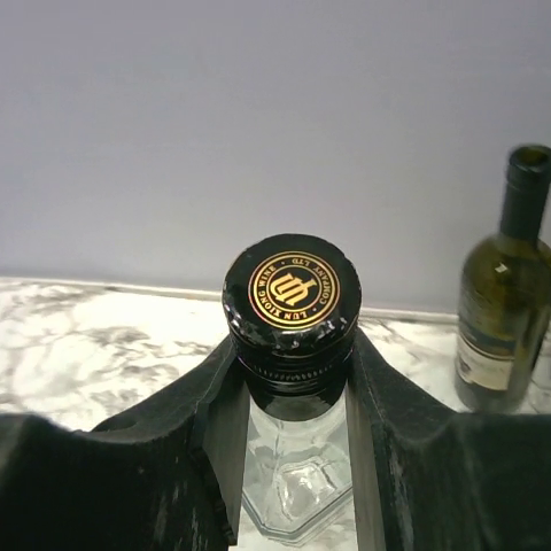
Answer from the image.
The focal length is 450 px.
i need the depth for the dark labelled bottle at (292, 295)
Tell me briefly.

Maybe 9.5 centimetres.

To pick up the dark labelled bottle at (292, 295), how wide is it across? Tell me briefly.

2.7 centimetres or so.

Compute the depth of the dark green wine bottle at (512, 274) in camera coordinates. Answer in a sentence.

I'd estimate 32.5 centimetres.

